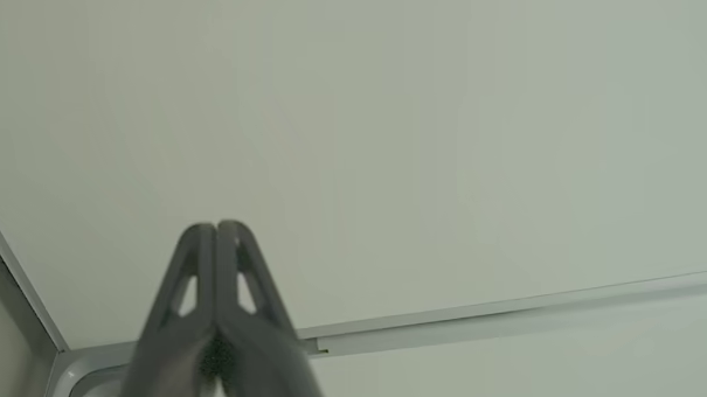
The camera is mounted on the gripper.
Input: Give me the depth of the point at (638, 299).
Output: Close to 95.7 cm.
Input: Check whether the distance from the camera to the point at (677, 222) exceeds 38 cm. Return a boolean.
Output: True
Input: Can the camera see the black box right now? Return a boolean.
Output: False
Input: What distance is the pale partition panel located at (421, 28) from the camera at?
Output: It's about 67.7 cm away.
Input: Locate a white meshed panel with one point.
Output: I can't answer that: there isn't a white meshed panel in the photo.
